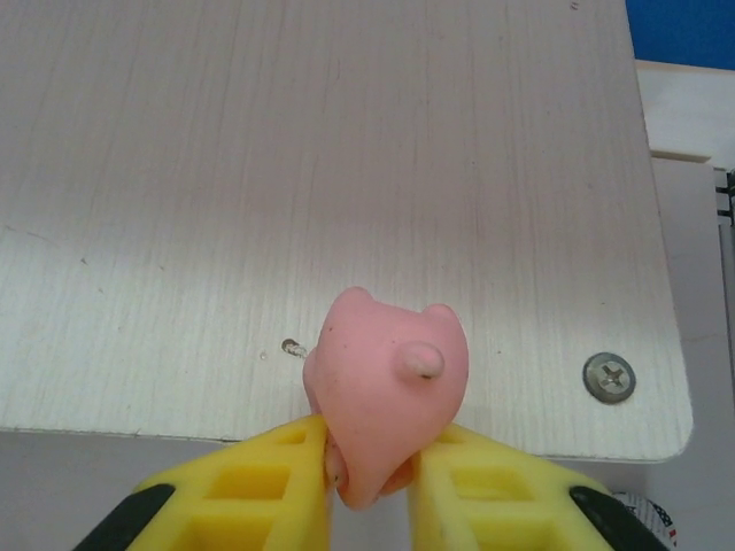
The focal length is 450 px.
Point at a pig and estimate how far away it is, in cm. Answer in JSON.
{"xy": [385, 379], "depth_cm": 7.1}
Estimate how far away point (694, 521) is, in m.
0.409
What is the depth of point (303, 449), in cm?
7.4
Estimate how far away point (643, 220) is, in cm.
12.2
